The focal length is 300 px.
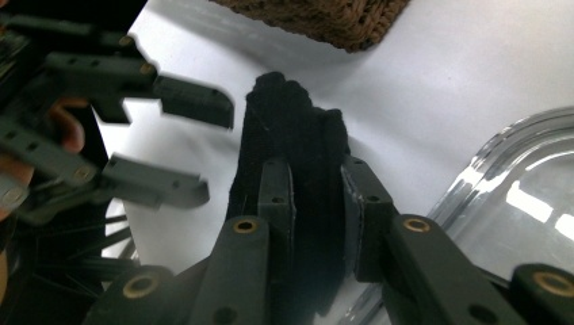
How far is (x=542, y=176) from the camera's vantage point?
8.9cm

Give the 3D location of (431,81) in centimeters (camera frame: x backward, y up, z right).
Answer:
(-12.2, 3.3, 6.0)

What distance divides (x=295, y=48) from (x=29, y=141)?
5.56 inches

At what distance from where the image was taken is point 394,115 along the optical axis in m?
0.128

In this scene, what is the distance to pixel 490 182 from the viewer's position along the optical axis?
0.317 feet

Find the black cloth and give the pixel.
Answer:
(291,127)

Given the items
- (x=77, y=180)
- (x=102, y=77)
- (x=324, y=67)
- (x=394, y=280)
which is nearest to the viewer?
(x=394, y=280)

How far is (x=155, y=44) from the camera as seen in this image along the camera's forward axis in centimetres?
33.4

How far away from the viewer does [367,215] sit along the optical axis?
0.236 feet

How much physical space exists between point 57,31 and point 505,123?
0.197 m

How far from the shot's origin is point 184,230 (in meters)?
0.193

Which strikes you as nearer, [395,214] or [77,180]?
[395,214]

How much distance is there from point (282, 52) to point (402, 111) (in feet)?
0.314

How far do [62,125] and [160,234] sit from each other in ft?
0.306

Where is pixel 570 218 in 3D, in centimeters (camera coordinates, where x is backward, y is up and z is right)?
(-8.3, -1.6, 8.0)

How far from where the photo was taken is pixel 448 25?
0.126m

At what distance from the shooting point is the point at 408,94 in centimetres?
12.7
